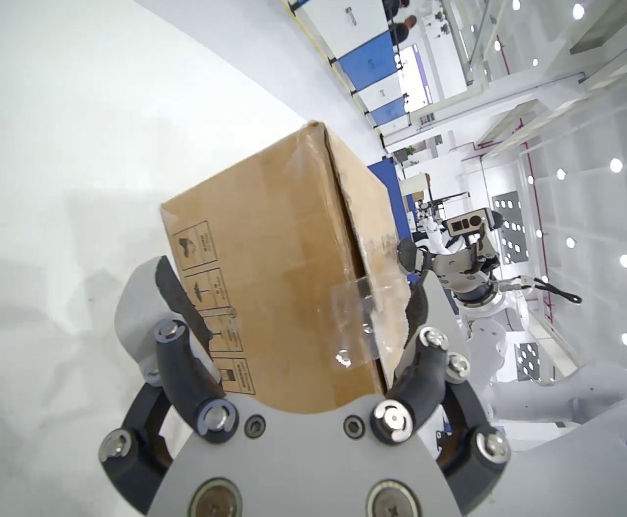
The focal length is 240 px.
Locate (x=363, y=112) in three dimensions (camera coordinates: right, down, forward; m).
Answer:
(1.405, -3.608, 5.474)

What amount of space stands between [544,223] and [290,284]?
8.243 meters

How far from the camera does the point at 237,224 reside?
0.171 meters

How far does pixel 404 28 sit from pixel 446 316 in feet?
20.791

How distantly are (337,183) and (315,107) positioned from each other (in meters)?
3.179

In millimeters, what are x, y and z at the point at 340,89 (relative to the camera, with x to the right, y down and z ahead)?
(659, -3151, 4137)

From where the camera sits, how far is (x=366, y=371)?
0.146m

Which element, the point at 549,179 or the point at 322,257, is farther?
the point at 549,179

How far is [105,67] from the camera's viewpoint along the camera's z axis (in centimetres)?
17.9

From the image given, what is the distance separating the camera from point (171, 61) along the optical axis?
24.3 centimetres

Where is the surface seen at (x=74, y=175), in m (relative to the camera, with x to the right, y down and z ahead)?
(-0.160, -0.062, 0.153)

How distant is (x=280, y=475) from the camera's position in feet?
0.161

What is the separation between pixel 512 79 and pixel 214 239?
23.161 ft

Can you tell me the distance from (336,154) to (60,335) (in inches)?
7.91

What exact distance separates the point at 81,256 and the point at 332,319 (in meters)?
0.172

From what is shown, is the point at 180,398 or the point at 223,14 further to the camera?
the point at 223,14

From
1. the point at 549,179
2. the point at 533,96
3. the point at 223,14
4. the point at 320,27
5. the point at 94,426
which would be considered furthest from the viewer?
the point at 549,179

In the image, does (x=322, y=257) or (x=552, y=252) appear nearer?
(x=322, y=257)

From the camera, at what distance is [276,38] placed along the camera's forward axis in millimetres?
2174

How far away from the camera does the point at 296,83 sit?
237.3 cm

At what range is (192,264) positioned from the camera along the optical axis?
0.198m

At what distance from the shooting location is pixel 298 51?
2631 mm

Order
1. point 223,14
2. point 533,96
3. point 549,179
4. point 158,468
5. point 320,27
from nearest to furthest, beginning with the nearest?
point 158,468 → point 223,14 → point 320,27 → point 533,96 → point 549,179
